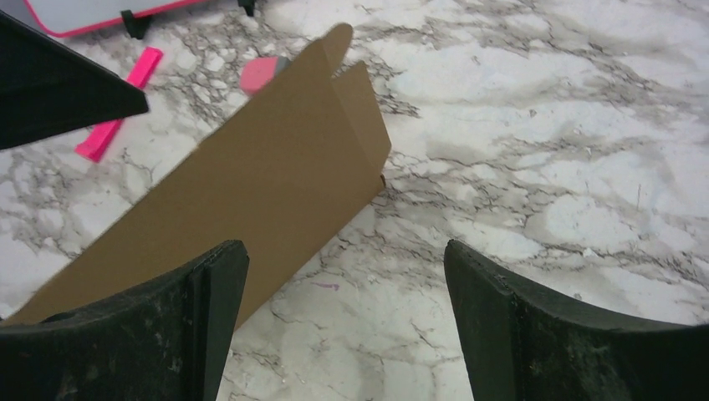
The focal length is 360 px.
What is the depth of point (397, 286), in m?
0.312
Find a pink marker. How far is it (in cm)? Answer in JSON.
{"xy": [92, 148], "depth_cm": 41.3}
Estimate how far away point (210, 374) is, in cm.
11.2
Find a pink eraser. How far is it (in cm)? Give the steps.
Position in the image: (262, 68)
Opposite edges: (241, 88), (274, 56)
Size in pixels = √((274 − 241)² + (88 − 56)²) = 46 px
Physical size ≈ 4.9 cm
Distance = focal length × physical size ÷ size in pixels = 360 × 4.9 ÷ 46 = 38.3 cm
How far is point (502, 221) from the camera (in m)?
0.310
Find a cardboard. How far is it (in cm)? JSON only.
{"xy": [274, 183], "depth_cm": 21.7}
